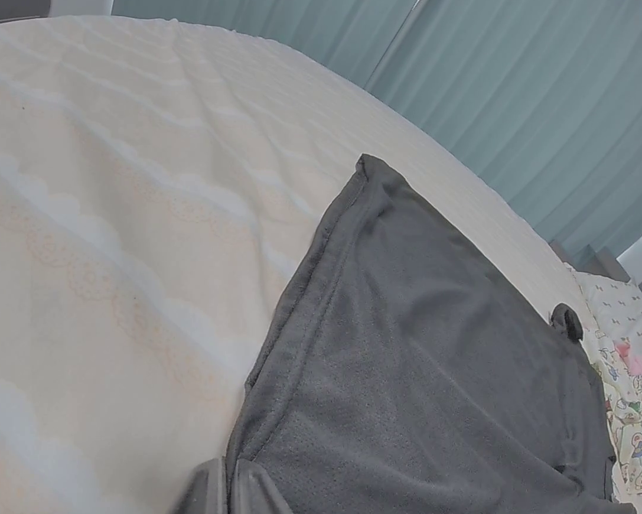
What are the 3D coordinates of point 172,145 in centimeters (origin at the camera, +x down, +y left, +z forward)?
(-8.5, 10.3, 20.3)

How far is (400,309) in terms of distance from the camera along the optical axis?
207mm

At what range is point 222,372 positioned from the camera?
0.360 feet

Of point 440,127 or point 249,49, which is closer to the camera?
point 249,49

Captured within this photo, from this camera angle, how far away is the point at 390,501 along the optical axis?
0.108 m

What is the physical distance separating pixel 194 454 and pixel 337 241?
15.7 centimetres

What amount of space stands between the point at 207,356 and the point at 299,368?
0.039 m

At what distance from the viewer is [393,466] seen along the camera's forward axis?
122mm

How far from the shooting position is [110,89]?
0.741 feet

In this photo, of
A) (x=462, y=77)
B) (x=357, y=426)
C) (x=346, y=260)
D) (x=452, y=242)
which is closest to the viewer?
(x=357, y=426)

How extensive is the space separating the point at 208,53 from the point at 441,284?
53.8 centimetres

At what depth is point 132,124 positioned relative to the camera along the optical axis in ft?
0.651

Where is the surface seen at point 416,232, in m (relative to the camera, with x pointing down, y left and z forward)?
(-0.025, -0.094, 0.313)

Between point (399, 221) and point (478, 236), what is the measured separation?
0.278 metres

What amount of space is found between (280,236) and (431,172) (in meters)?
0.546

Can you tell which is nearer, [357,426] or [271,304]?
[357,426]

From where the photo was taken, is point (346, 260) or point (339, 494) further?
point (346, 260)

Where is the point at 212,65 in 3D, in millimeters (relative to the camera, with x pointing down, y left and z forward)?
(-296, 143, 415)

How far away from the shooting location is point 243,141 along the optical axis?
264 millimetres

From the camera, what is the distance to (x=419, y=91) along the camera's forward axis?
4.824 feet

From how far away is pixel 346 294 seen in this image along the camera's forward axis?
0.593 feet

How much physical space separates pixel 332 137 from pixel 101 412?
417 mm

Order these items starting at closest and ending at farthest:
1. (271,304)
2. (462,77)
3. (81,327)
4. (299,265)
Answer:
(81,327) → (271,304) → (299,265) → (462,77)
